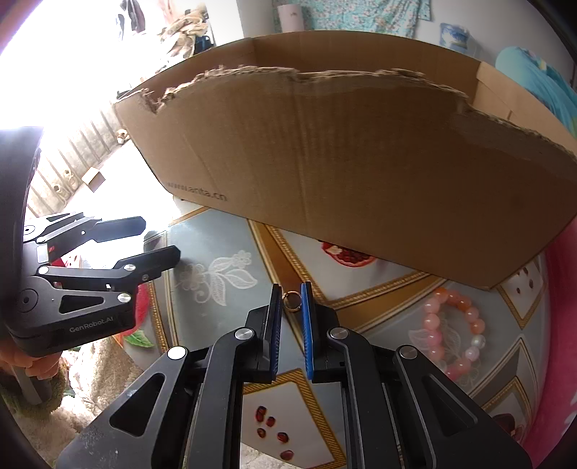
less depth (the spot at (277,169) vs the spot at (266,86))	The spot at (266,86)
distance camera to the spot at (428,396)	46 millimeters
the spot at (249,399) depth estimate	109 millimeters
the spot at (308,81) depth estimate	67 millimeters
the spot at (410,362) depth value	61 millimeters
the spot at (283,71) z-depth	66 millimeters
